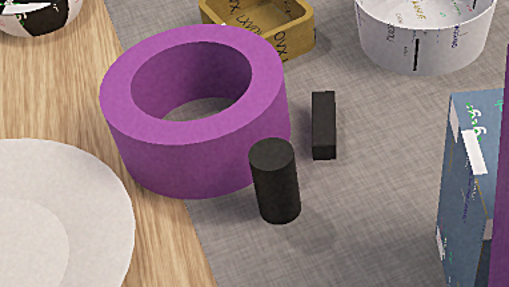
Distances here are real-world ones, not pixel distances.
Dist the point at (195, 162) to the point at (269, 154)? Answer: 2.0 inches
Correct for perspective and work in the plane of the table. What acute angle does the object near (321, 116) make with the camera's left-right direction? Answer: 86 deg
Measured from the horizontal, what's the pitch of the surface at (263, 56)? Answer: 0 deg
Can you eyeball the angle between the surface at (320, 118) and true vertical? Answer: 89 deg
